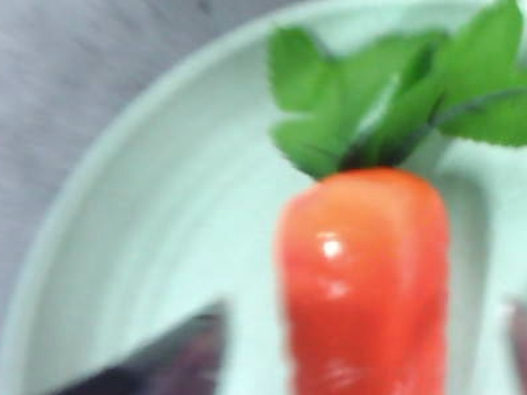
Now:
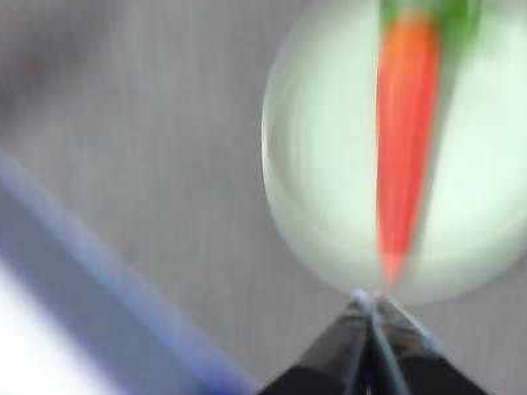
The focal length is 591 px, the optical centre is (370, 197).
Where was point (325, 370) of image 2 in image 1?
on the gripper
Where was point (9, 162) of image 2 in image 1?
out of view
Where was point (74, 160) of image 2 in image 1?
out of view
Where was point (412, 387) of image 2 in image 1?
on the gripper
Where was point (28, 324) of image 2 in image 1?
out of view
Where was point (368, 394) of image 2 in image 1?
on the gripper
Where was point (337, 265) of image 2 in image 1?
out of view
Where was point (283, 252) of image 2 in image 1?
out of view
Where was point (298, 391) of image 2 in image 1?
on the gripper
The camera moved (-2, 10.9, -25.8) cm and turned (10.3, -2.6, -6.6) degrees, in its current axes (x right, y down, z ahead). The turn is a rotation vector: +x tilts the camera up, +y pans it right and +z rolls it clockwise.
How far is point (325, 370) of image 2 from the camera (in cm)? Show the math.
Same point in image 1: it moves with the camera, so can't triangulate
Depth by eye ≈ 9.5 cm
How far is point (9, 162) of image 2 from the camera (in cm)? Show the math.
Same point in image 1: out of view, so can't triangulate
Depth by eye ≈ 46.6 cm
